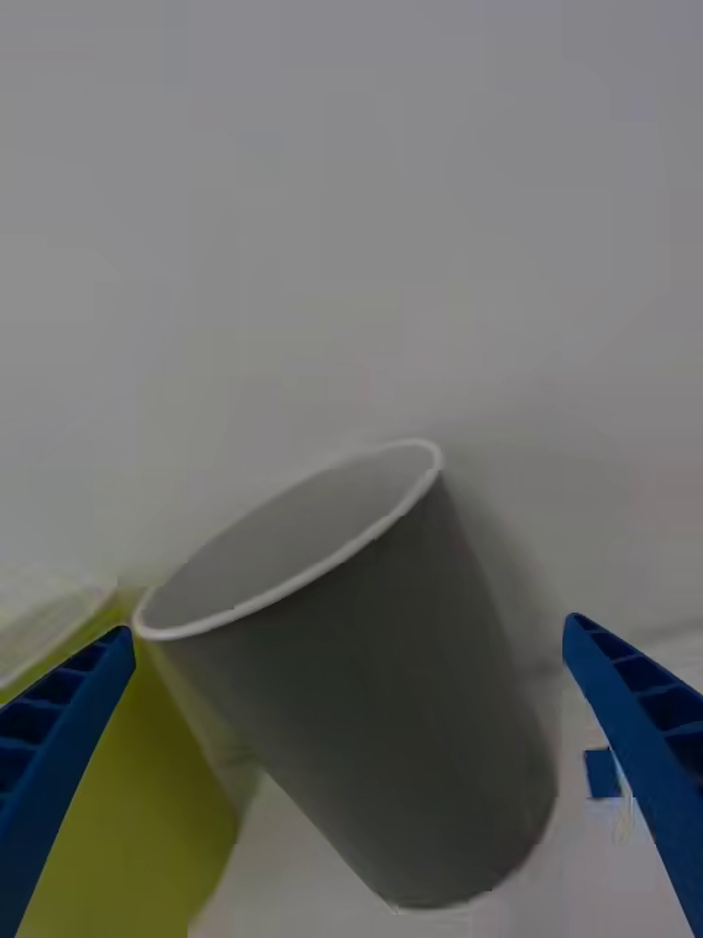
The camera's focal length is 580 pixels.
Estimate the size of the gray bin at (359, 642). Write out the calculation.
Real size ≈ 27.8 cm
Opposite edges: (259, 508), (544, 823)
Size in the image = sqrt((544 - 259)^2 + (823 - 508)^2) = 425 px
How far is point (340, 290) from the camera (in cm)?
40.4
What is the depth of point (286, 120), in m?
0.38
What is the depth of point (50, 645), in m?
0.36
